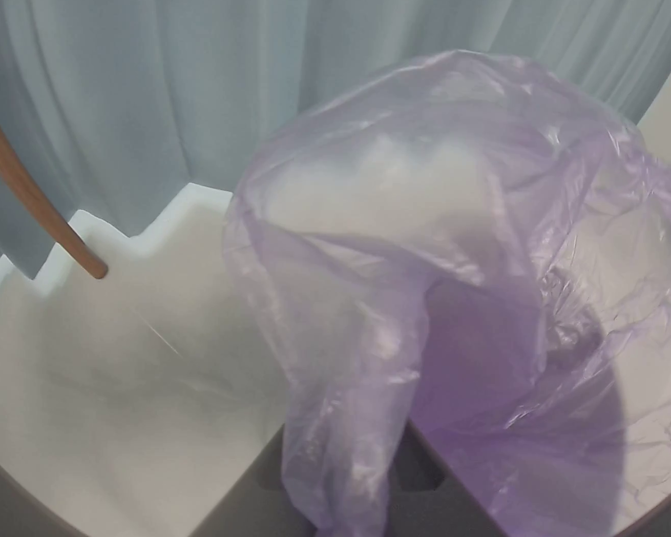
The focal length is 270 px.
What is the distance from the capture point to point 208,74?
0.251m

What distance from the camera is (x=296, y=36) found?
0.879 ft

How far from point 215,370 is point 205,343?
0.038 metres

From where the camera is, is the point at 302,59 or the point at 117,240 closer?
the point at 302,59

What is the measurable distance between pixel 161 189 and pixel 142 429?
337 mm

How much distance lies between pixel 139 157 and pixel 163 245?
14.0cm

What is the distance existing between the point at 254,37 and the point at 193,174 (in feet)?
0.872

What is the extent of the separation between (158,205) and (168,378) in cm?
26.1

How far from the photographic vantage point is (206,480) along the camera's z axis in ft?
0.764

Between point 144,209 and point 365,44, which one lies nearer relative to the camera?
point 365,44

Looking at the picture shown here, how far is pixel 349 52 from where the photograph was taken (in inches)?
11.47

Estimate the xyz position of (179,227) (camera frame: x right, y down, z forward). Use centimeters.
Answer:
(-25.4, -6.4, 39.4)

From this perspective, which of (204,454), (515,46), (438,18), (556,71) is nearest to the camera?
(204,454)

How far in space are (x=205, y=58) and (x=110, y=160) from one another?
167mm

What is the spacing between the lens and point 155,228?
37.8cm

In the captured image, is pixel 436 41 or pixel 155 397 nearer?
pixel 155 397

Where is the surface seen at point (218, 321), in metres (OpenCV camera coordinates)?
(-0.154, 0.071, 0.333)

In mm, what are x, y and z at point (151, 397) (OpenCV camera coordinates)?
(-221, 157, 267)

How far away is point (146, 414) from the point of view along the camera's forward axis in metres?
0.255

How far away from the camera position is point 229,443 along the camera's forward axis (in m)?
0.259

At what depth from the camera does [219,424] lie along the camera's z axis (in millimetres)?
270

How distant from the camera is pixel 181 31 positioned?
0.678 feet

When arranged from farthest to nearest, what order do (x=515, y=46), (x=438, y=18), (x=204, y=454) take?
(x=515, y=46) → (x=438, y=18) → (x=204, y=454)
